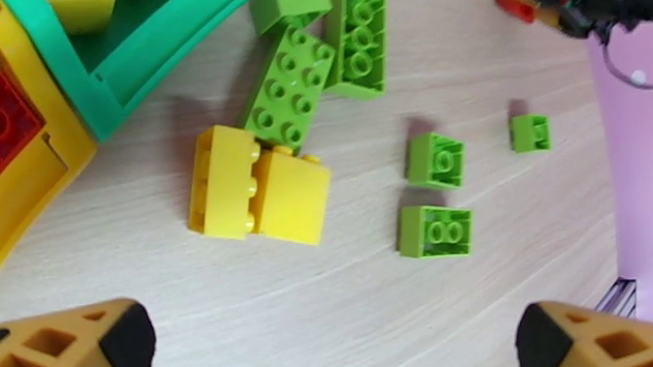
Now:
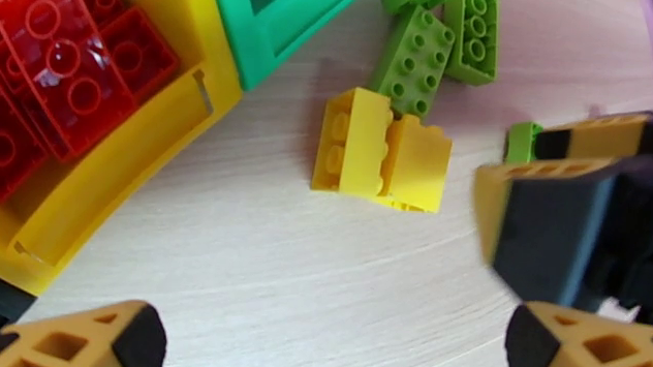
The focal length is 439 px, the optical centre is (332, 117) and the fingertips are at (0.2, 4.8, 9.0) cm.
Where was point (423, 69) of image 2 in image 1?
[295, 94]
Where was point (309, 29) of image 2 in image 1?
[161, 69]
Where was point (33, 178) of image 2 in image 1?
out of view
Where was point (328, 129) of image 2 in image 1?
[198, 167]
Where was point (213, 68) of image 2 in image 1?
[58, 129]
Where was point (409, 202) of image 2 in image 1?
[285, 237]
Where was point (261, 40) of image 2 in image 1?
[102, 95]
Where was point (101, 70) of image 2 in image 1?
out of view
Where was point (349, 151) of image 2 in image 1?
[211, 192]
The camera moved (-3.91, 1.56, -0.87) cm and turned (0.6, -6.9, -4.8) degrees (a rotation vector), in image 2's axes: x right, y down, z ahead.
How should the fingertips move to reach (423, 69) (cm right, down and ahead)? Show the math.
Same point in image 1: (295, 94)
Lens distortion: small
Without the rotation = (295, 94) rotated by (-0.6, 6.9, 4.8) degrees = (350, 98)
Parallax in x = 350 - 423 = -73 px
Pixels from centre = 350 - 332 = 18 px
Depth = (focal length * move right - pixels from centre * move ahead) / parallax = (439 * (-3.91) - 18 * (-0.87)) / (-73) = (-1716.49 - (-15.66)) / (-73) = -1700.83 / (-73) = 23.3 cm
Right of the camera = (x - centre x) * depth / focal length = (423 - 332) * 23.3 / 439 = 4.8 cm
Down from the camera = (y - centre y) * depth / focal length = (69 - 117) * 23.3 / 439 = -2.5 cm
From the fingertips = (right, down, depth) - fingertips = (4.8, -2.5, 23.3) - (0.2, 4.8, 9.0) = (4.6, -7.3, 14.3) cm
If I closed now, would that point be between the fingertips? no
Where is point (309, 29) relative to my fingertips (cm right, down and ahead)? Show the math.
Same point in image 1: (161, 69)
Lens distortion: too large to triangulate
Depth by eye ≈ 18.7 cm
Right of the camera = (x - centre x) * depth / focal length = (309 - 332) * 18.7 / 439 = -1.0 cm
Down from the camera = (y - centre y) * depth / focal length = (29 - 117) * 18.7 / 439 = -3.7 cm
From the fingertips = (right, down, depth) - fingertips = (-1.0, -3.7, 18.7) - (0.2, 4.8, 9.0) = (-1.2, -8.5, 9.7) cm
If I closed now, would that point be between the fingertips? no
